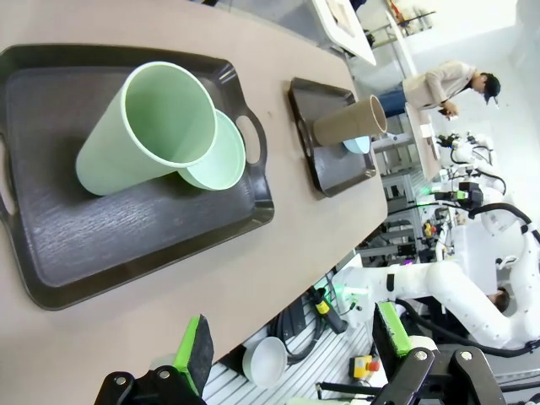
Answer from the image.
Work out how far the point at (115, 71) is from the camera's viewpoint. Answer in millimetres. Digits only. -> 344
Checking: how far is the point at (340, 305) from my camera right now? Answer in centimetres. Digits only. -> 95.2
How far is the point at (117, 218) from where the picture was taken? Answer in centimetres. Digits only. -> 32.3
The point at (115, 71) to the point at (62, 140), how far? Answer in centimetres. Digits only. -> 12.4
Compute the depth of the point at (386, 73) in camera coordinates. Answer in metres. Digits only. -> 3.622
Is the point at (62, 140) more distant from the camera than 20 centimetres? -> yes
